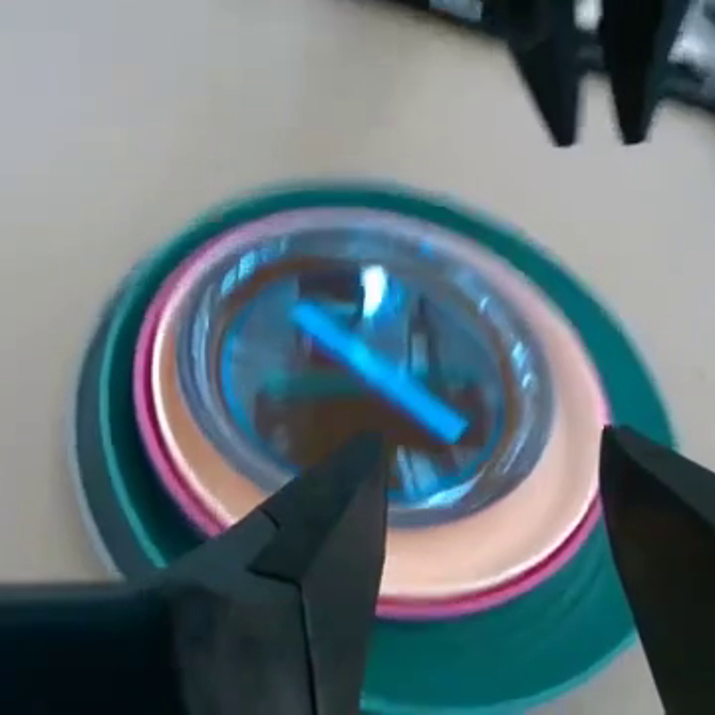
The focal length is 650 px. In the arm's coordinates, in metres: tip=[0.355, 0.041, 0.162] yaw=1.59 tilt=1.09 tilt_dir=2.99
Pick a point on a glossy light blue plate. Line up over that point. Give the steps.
Glossy light blue plate: at (370, 358)
Going straight down, the gripper lands at: (316, 694)
Gap right in the picture ≈ 0.001 m
Gap up in the picture ≈ 0.128 m
Picture right, in the arm's axes = (cos(yaw), sin(yaw)) = (cos(1.59), sin(1.59)) = (-0.019, 1.000)
Picture up, in the arm's axes = (-sin(yaw), cos(yaw)) = (-1.000, -0.019)
Move = gap right * picture right + gap up * picture up = 0.001 * (-0.019, 1.000) + 0.128 * (-1.000, -0.019) = (-0.128, -0.001) m
Goal = tip + move = (0.355, 0.041) + (-0.128, -0.001) = (0.227, 0.040) m
Length of the move = sqrt((-0.128)^2 + (-0.001)^2) = 0.128 m
Lined up before moving (within 0.02 m)? 0.128 >= 0.02, so no
